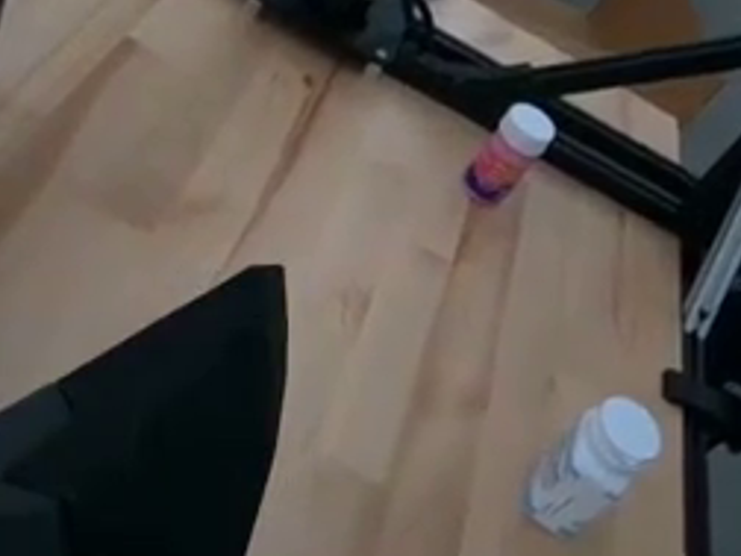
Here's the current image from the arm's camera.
the white bottle near (586, 469) estimated length (m) = 0.093
